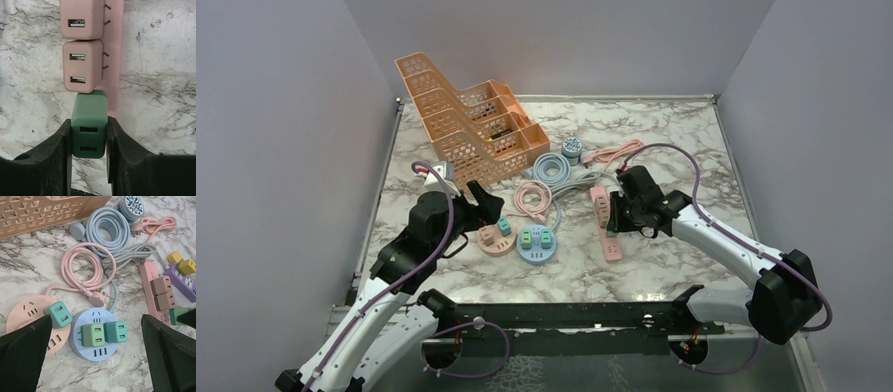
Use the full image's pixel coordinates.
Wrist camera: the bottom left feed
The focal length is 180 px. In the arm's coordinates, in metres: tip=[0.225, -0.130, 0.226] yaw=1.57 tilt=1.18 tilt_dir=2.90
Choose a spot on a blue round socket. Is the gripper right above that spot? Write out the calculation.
Blue round socket: at (94, 316)
Going straight down, the gripper lands at: (41, 330)
Error right in the picture ≈ 0.098 m
Error up in the picture ≈ 0.030 m
Picture right, in the arm's axes = (cos(yaw), sin(yaw)) = (cos(1.57), sin(1.57)) = (0.001, 1.000)
Picture up, in the arm's axes = (-sin(yaw), cos(yaw)) = (-1.000, 0.001)
Move = error right × picture right + error up × picture up = 0.098 × (0.001, 1.000) + 0.030 × (-1.000, 0.001) = (-0.030, 0.098) m
New position = tip + move = (0.225, -0.130) + (-0.030, 0.098) = (0.195, -0.032) m
Distance to move = √((-0.030)² + 0.098²) = 0.102 m
Lined up (within 0.02 m)? 0.102 ≥ 0.02, so no
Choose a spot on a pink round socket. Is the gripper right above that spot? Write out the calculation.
Pink round socket: at (27, 314)
Going straight down, the gripper lands at: (41, 330)
Error right in the picture ≈ -0.031 m
Error up in the picture ≈ 0.024 m
Picture right, in the arm's axes = (cos(yaw), sin(yaw)) = (cos(1.57), sin(1.57)) = (0.001, 1.000)
Picture up, in the arm's axes = (-sin(yaw), cos(yaw)) = (-1.000, 0.001)
Move = error right × picture right + error up × picture up = -0.031 × (0.001, 1.000) + 0.024 × (-1.000, 0.001) = (-0.024, -0.031) m
New position = tip + move = (0.225, -0.130) + (-0.024, -0.031) = (0.201, -0.161) m
Distance to move = √((-0.024)² + (-0.031)²) = 0.039 m
Lined up (within 0.02 m)? 0.039 ≥ 0.02, so no
